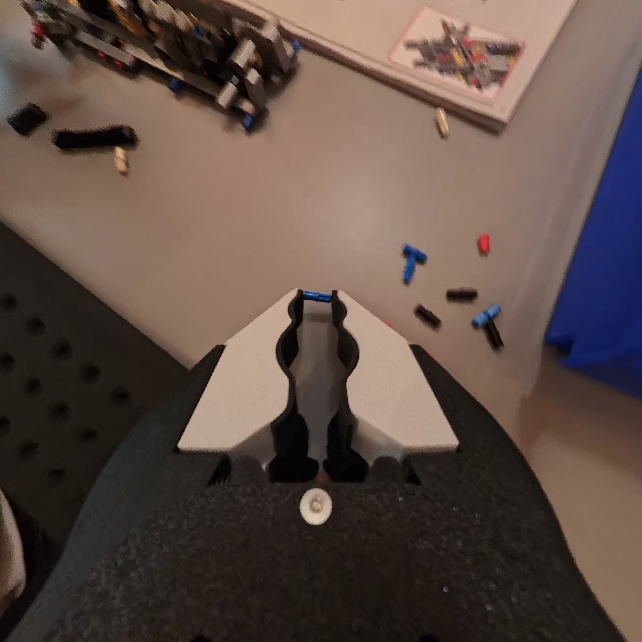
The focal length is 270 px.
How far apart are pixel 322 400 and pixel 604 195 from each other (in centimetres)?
20.4

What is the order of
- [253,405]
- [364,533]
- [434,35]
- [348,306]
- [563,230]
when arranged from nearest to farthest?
[364,533] → [253,405] → [348,306] → [563,230] → [434,35]

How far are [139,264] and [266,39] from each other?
16.5 centimetres

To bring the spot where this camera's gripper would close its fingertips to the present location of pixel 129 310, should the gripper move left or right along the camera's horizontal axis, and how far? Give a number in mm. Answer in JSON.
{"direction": "left", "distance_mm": 120}

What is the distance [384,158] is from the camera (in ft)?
0.594

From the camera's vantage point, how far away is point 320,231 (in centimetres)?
17.5

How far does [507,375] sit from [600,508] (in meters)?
0.079

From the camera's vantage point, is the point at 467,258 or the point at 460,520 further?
the point at 467,258

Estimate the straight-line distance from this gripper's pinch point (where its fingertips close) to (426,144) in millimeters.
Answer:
129

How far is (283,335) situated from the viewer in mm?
100

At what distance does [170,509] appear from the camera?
49mm

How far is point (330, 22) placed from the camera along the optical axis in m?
0.198

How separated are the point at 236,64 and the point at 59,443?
0.243 meters

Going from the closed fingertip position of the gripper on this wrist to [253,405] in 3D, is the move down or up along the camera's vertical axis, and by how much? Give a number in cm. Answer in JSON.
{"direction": "down", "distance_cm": 3.8}

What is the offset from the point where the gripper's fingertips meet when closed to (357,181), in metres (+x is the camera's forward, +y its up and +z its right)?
(0.027, 0.078, 0.025)

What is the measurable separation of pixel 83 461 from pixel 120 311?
0.085 meters

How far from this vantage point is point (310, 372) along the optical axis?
0.159 meters

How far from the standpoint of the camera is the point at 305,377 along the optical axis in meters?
0.159

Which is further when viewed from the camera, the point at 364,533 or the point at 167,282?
the point at 167,282

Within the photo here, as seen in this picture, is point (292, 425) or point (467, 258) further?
point (467, 258)

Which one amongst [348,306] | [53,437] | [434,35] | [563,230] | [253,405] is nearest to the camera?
[253,405]

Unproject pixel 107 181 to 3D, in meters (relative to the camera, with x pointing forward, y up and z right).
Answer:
(0.187, 0.097, -0.148)

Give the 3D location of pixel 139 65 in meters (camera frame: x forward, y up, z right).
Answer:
(0.203, 0.193, -0.137)

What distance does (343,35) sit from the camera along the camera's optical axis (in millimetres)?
195

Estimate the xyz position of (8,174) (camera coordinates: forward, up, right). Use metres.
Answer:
(0.191, 0.104, -0.222)

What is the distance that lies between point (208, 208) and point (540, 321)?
8.63 inches

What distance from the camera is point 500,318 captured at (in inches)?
6.30
